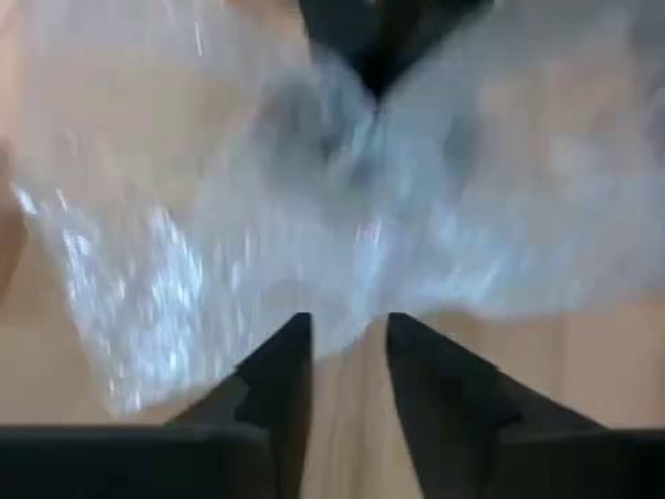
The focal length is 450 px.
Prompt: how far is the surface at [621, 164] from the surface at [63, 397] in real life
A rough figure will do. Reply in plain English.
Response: Between the surface at [63, 397] and the surface at [621, 164], the distance is 15 inches.

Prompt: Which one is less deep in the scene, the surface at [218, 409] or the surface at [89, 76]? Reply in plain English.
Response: For the surface at [218, 409] versus the surface at [89, 76], closer to the camera is the surface at [218, 409].

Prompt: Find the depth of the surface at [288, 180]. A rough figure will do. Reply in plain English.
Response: The distance between the camera and the surface at [288, 180] comes out to 12 inches.

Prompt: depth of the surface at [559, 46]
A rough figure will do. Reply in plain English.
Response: The estimated depth of the surface at [559, 46] from the camera is 13 inches.

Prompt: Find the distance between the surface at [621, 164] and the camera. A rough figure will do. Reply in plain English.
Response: Seen from the camera, the surface at [621, 164] lies at a depth of 12 inches.

